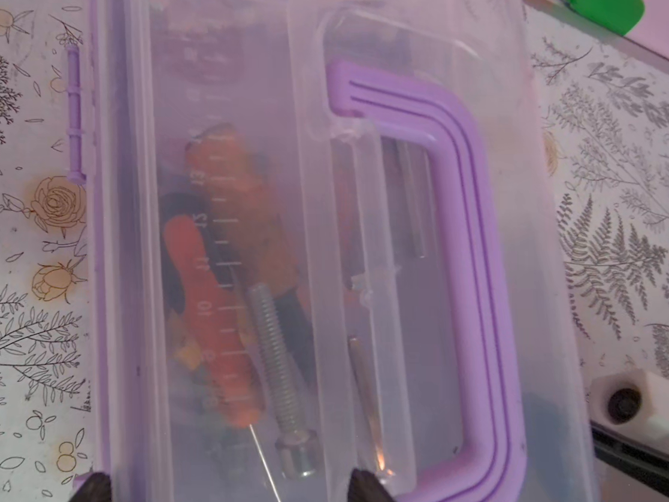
[request] Has the point at 527,88 got more than 15 centimeters of space between it and the camera? (yes/no)
[reply] yes
[request] Quick check: how far is the point at 53,468 from the point at 627,332? I need it in cm. Round it. Use a full sentence.
[reply] The point at 53,468 and the point at 627,332 are 40 centimeters apart.
[request] From the camera's point of view, is the point at 2,320 more than 39 centimeters away? (yes/no)
[reply] no
[request] nearer the camera? the point at 627,332 or the point at 53,468
Use a full sentence.
[reply] Checking the point at 627,332 against the point at 53,468, the one with less depth is the point at 53,468.
[request] how far the point at 498,284 from the point at 527,88
I need it in cm. Round it. Use a full sentence.
[reply] As the crow flies, the point at 498,284 to the point at 527,88 is 26 centimeters.
[request] Is the point at 498,284 located more distant from the camera compared to the point at 6,460? (yes/no)
[reply] no
[request] Please tell me the depth of the point at 42,34 as seen from the camera. I need it in cm. Round it. Use a full sentence.
[reply] The distance from the camera to the point at 42,34 is 19 centimeters.
